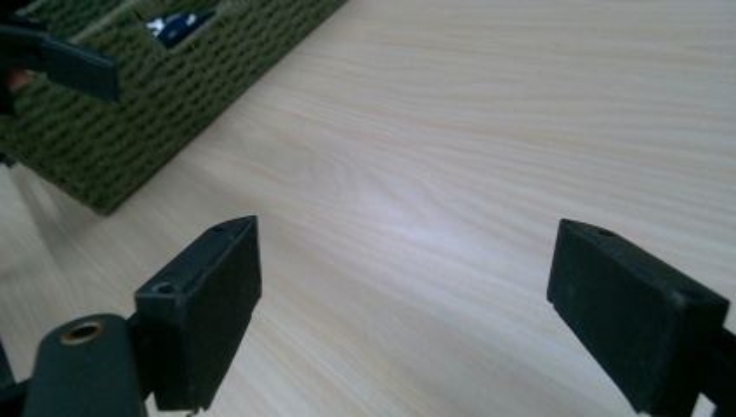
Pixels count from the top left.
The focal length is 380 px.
(1) Determine whether the point at (410, 167) or the basket at (148, 113) is closer to the camera. Format: JSON
Solution: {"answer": "point at (410, 167)"}
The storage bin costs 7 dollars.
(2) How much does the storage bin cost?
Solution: The storage bin costs 7 dollars.
(3) Quick sanity check: the point at (358, 278) more than 10 centimeters out from the camera? Format: JSON
Solution: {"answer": true}
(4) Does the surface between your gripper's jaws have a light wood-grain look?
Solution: Yes, it has a pale wood-grain pattern.
(5) What is the depth value of the point at (434, 343) in centimetres? Format: JSON
Solution: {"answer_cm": 18.9}
(6) What depth would a depth sensor at the camera report for the point at (164, 108) in centimetres? Format: JSON
Solution: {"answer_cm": 35.2}
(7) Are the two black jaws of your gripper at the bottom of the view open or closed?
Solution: Open, spread apart
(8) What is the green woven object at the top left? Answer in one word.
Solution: Basket
